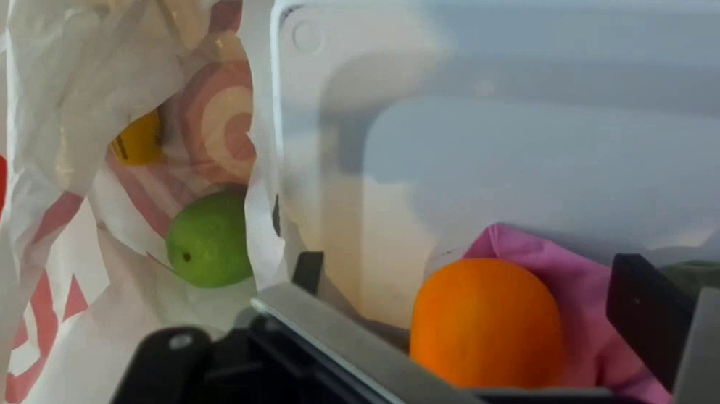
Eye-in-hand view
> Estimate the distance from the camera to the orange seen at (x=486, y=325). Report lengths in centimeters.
20.0cm
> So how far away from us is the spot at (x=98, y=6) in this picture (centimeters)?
31.4cm
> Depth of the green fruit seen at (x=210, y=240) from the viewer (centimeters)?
39.9cm
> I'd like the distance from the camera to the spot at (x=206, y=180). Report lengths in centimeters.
45.1cm
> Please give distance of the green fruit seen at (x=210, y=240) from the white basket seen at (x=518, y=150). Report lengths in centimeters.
25.6cm
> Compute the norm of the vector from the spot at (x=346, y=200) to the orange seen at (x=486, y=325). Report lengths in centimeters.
9.1cm
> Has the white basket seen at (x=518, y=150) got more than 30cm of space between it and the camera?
No
